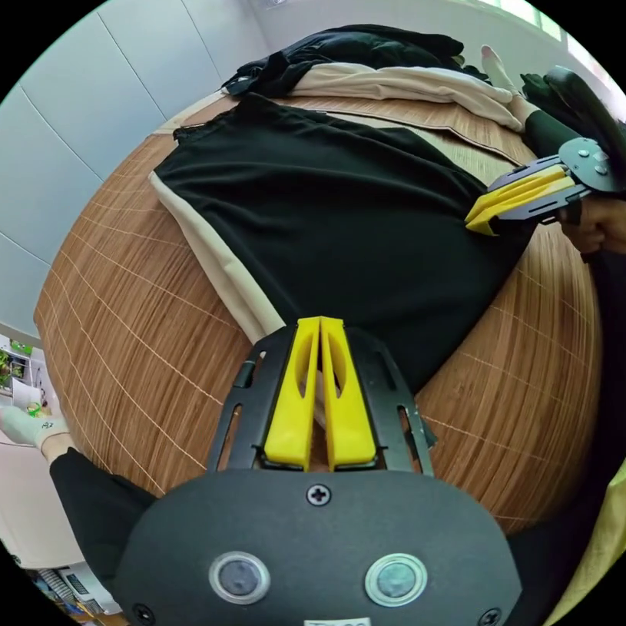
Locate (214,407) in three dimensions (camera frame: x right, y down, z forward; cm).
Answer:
(-9.7, 9.1, 18.7)

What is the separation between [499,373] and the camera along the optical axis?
15.2 centimetres

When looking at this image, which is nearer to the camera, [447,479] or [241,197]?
[447,479]

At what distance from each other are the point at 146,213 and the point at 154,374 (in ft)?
1.122

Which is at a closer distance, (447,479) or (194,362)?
(447,479)

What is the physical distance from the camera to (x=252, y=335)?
7.80 inches

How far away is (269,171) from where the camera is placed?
0.841 feet

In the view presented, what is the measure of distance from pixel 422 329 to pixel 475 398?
8.3 centimetres

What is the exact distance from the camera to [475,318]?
0.554ft

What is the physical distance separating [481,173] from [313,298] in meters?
0.327

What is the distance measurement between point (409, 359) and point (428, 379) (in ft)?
0.082

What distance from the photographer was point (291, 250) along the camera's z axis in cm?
22.4

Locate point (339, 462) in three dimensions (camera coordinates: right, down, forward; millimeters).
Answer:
(8, 47, 59)

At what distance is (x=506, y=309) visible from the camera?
6.61 inches

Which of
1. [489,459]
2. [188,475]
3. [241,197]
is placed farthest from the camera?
[241,197]

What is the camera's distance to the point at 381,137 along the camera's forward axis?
255 millimetres

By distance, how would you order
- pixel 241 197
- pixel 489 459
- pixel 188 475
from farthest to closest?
pixel 241 197
pixel 188 475
pixel 489 459

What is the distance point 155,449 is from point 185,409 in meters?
0.077

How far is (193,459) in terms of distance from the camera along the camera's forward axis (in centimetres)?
17.2

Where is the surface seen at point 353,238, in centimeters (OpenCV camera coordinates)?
(4.2, -7.8, 21.7)

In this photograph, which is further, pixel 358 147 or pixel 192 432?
pixel 358 147

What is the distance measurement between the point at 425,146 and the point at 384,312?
0.271 meters

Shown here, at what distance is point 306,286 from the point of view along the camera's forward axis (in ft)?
0.685
